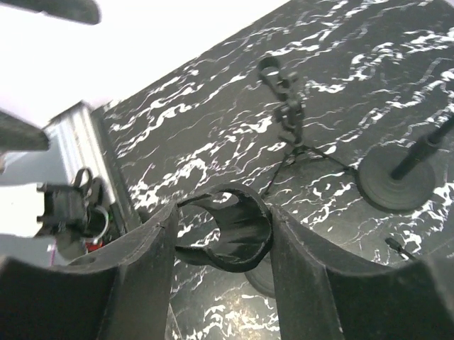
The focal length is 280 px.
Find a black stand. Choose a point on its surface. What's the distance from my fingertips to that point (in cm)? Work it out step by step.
Where the fingertips would meet: at (224, 209), depth ≈ 14.9 cm
Black stand: at (394, 177), depth ≈ 41.5 cm
Ahead = object depth - fingertip depth = 41.5 - 14.9 = 26.6 cm
Right of the fingertips ≈ 25.3 cm
Down from the fingertips ≈ -1.3 cm
Total distance = √(ahead² + right² + down²) = √(26.6² + 25.3² + (-1.3)²) = 36.7 cm
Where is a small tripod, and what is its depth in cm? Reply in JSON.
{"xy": [289, 113], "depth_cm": 30.8}
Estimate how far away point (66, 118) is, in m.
0.667
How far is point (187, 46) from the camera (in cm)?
65.3
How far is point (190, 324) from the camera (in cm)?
44.3
